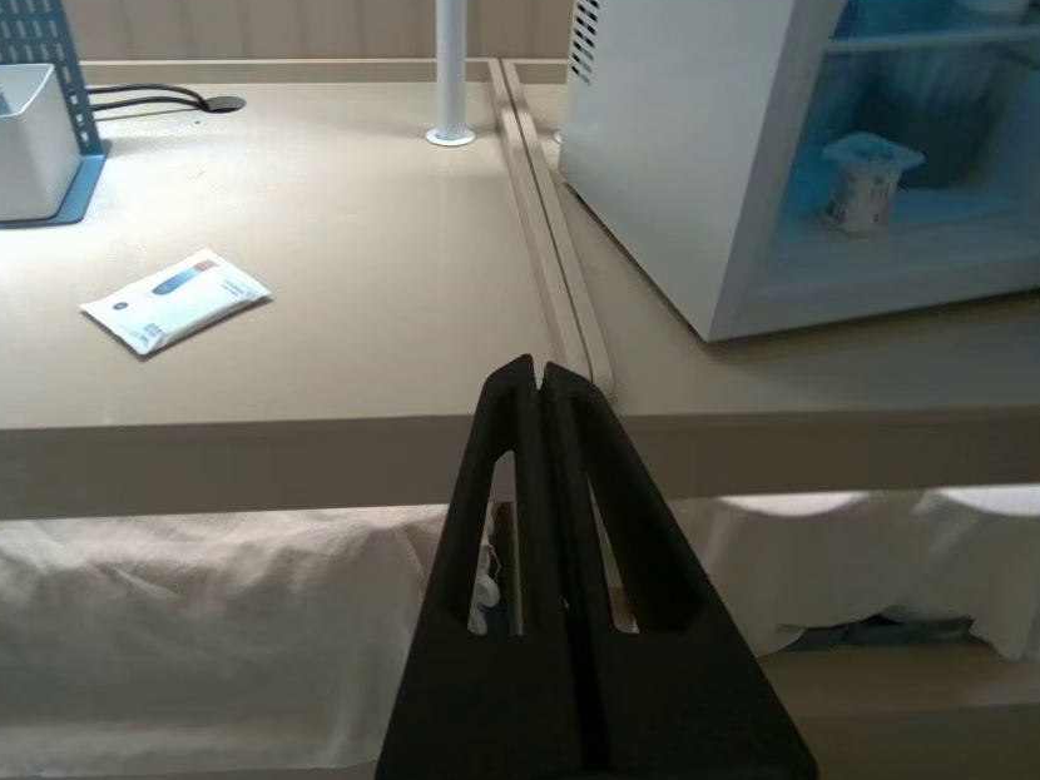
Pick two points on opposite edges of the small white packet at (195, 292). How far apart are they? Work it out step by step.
True span ≈ 11.8 cm
Edges: (111, 331), (243, 271)
Span in pixels = √((243 − 111)² + (331 − 271)²) = 145 px
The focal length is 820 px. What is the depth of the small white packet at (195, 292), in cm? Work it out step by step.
Depth = focal length × true span ÷ span in pixels = 820 × 11.8 ÷ 145 = 66.7 cm
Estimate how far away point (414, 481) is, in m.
0.623
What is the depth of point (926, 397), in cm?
61.5
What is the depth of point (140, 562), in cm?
88.1
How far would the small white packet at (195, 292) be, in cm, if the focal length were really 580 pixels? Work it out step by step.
Depth = focal length × true span ÷ span in pixels = 580 × 11.8 ÷ 145 = 47.2 cm
